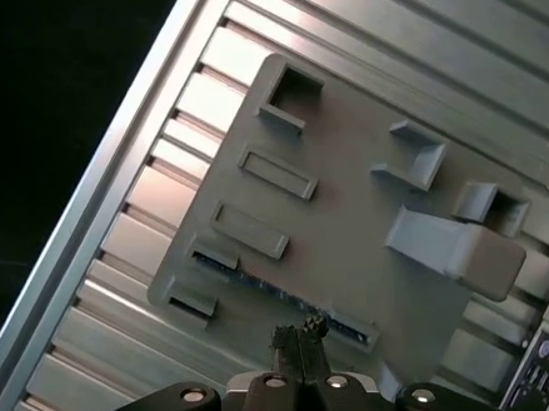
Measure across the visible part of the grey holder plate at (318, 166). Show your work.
Physical size ~ 21.6 cm
Edges: (208, 173), (462, 309)
Size in pixels = sqrt((462 - 208)**2 + (309 - 173)**2) = 288 px
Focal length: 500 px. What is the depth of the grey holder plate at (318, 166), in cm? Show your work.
Distance = focal length * physical size / size in pixels = 500 * 21.6 / 288 = 37.5 cm
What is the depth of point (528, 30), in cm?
38.2
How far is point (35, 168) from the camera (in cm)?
117.9
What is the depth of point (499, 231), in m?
0.35
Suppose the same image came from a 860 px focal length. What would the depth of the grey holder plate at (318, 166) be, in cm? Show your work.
Distance = focal length * physical size / size in pixels = 860 * 21.6 / 288 = 64.5 cm
